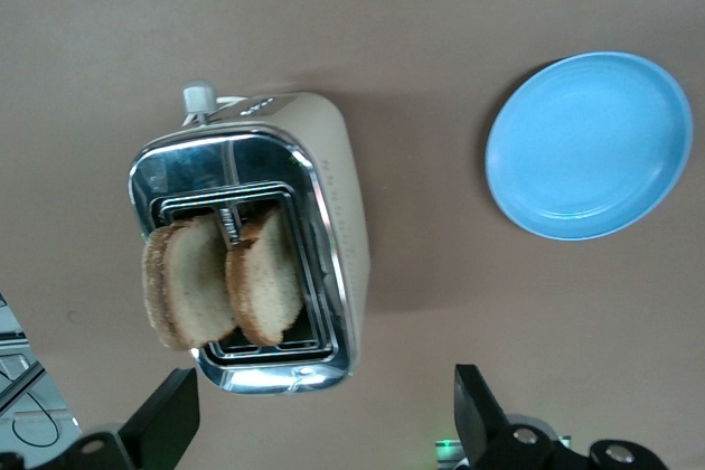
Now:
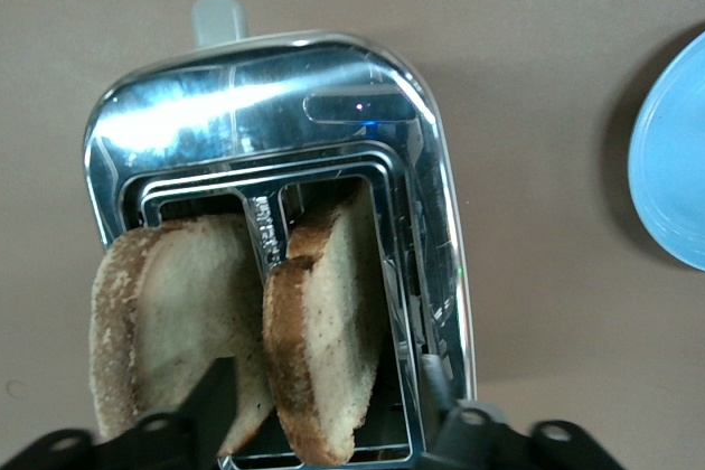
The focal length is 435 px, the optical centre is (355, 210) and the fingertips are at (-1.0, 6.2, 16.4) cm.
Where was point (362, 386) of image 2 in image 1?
[291, 308]
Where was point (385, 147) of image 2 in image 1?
[287, 183]
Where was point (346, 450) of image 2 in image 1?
[276, 338]
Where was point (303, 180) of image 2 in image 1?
[246, 200]
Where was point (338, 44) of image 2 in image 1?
[259, 133]
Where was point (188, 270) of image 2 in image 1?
[189, 247]
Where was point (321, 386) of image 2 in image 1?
[258, 305]
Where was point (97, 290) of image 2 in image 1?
[145, 259]
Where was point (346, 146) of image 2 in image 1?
[267, 183]
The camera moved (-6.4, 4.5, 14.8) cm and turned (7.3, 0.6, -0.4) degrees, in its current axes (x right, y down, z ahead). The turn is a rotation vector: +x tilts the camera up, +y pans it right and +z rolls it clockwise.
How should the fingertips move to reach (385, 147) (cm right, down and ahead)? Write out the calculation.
In image 1: (287, 183)
Lens distortion: small
Without the rotation = (287, 183) rotated by (-7.3, -0.6, 0.4) degrees = (282, 238)
Shift in x = 282 - 385 = -103 px
Pixels from centre = 282 - 355 = -73 px
Depth = (focal length * move right - pixels from centre * move ahead) / shift = (435 * (-6.4) - (-73) * 14.8) / (-103) = (-2784 - (-1080.4)) / (-103) = -1703.6 / (-103) = 16.5 cm
Right of the camera = (x - centre x) * depth / focal length = (385 - 355) * 16.5 / 435 = 1.1 cm
Down from the camera = (y - centre y) * depth / focal length = (147 - 210) * 16.5 / 435 = -2.4 cm
Offset = (right, down, depth) - fingertips = (1.1, -2.4, 16.5) - (-1.0, 6.2, 16.4) = (2.1, -8.6, 0.1) cm
Is that point where the fingertips would close? no
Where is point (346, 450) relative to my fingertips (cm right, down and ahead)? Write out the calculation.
In image 1: (276, 338)
Lens distortion: small
Without the rotation = (276, 338) rotated by (-7.3, -0.6, 0.4) degrees = (266, 401)
Shift in x = 266 - 346 = -80 px
Pixels from centre = 266 - 355 = -89 px
Depth = (focal length * move right - pixels from centre * move ahead) / shift = (435 * (-6.4) - (-89) * 14.8) / (-80) = (-2784 - (-1317.2)) / (-80) = -1466.8 / (-80) = 18.3 cm
Right of the camera = (x - centre x) * depth / focal length = (346 - 355) * 18.3 / 435 = -0.4 cm
Down from the camera = (y - centre y) * depth / focal length = (450 - 210) * 18.3 / 435 = 10.1 cm
Offset = (right, down, depth) - fingertips = (-0.4, 10.1, 18.3) - (-1.0, 6.2, 16.4) = (0.6, 3.9, 1.9) cm
Is that point where the fingertips would close? no
